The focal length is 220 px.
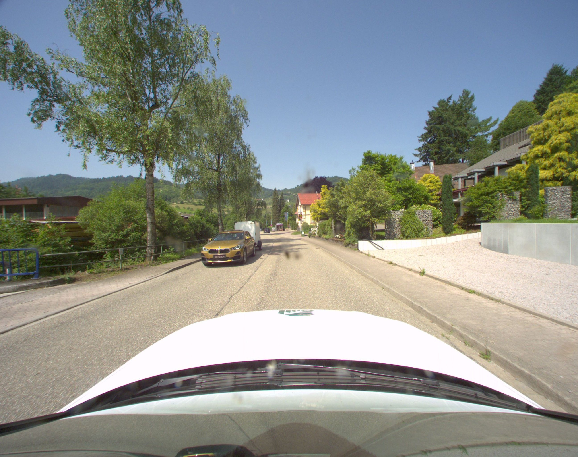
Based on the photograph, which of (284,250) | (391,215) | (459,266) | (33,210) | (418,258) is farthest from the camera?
(33,210)

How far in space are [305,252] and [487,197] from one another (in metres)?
10.3

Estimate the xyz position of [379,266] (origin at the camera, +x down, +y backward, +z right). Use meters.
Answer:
(1.34, -7.42, 2.96)

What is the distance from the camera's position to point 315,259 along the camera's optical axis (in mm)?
10452

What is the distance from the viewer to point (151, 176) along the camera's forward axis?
994cm

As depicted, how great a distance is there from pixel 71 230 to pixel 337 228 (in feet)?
74.1

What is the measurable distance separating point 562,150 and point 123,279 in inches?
854

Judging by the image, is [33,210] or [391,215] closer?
[391,215]

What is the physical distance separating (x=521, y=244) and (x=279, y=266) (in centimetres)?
891

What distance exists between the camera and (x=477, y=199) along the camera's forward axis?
1202cm

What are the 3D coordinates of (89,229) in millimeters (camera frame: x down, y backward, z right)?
(148, -18006, -16934)

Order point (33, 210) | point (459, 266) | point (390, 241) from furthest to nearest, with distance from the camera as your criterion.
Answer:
point (33, 210) → point (390, 241) → point (459, 266)

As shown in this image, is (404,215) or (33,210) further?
(33,210)

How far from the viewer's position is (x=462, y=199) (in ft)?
41.2

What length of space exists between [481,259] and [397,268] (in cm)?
318

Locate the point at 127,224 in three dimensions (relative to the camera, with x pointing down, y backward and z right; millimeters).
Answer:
(-224, -20081, -15328)

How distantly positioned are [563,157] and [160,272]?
20591 millimetres

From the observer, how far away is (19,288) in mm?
5784

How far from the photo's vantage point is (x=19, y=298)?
5295 millimetres

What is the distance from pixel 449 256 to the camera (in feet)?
27.6

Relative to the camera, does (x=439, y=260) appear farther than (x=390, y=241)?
No

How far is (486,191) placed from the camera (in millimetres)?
11554

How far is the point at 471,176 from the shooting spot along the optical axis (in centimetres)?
2333
